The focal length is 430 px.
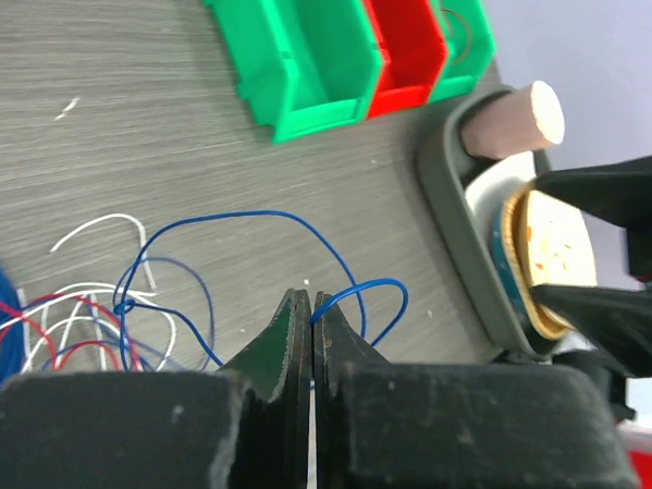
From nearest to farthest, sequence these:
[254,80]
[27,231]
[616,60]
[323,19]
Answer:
[27,231] → [254,80] → [323,19] → [616,60]

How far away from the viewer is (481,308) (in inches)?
21.92

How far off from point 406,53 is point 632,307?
40.2 centimetres

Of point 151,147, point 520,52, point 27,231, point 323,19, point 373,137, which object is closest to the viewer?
point 27,231

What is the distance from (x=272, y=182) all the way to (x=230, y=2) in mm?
157

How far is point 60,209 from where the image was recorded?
0.947 feet

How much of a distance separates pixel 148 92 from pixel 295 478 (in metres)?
0.34

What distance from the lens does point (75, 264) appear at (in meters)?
0.29

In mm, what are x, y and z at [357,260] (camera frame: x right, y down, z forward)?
(33, 17, 455)

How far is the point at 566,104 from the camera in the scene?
2.334 feet

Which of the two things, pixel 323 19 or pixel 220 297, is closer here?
pixel 220 297

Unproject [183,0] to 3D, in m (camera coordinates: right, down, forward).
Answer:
(-0.126, -0.215, 0.371)

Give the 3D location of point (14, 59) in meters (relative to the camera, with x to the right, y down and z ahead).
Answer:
(-0.212, -0.126, 0.284)

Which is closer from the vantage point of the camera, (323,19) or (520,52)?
(323,19)

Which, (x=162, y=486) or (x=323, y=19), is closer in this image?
(x=162, y=486)

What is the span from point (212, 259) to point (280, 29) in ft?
0.63

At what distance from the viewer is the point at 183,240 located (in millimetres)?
340

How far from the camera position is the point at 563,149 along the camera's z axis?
0.73m

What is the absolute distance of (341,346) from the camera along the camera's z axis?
0.293 feet

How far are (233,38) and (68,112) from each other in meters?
0.16

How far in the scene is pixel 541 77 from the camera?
0.73 meters

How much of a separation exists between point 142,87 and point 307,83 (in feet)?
0.56

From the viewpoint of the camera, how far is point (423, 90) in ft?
1.65
